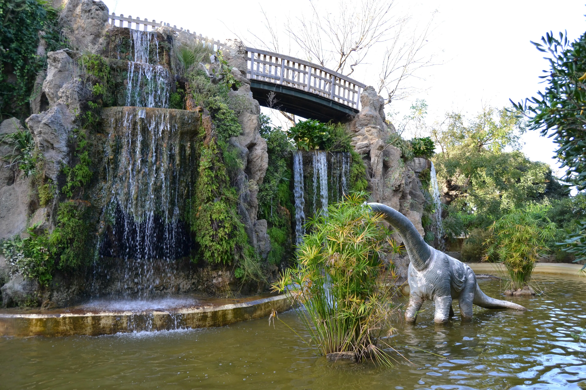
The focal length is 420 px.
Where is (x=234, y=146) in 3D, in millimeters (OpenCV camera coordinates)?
(-1288, -1064, 9195)

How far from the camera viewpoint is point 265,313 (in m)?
7.27

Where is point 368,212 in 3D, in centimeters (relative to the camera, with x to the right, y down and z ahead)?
(85, 20, 471)

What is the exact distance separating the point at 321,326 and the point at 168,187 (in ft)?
15.4

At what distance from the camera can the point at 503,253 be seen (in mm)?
8961

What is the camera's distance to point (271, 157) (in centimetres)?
1065

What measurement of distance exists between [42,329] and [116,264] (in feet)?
6.83

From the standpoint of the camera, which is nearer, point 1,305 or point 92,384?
point 92,384

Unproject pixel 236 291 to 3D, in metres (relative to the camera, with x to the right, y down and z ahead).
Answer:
(-1.06, 1.80, 7.81)

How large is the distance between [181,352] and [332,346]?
1874mm

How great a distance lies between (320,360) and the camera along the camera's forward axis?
15.4 ft

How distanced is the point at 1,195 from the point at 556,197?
23879 mm

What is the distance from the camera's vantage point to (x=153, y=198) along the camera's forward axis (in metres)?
7.98

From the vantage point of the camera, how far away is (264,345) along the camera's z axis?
5.41 m

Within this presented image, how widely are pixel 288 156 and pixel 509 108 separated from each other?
16576mm

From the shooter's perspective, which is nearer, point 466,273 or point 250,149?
point 466,273

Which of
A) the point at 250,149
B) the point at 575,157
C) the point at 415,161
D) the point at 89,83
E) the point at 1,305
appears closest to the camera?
the point at 575,157

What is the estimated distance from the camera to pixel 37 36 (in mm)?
9672

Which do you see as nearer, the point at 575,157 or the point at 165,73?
the point at 575,157

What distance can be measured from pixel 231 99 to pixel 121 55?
114 inches

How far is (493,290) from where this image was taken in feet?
32.4

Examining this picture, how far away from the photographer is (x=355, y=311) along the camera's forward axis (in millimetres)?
4391

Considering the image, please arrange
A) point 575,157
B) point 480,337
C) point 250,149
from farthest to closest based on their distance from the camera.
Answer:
point 250,149, point 480,337, point 575,157
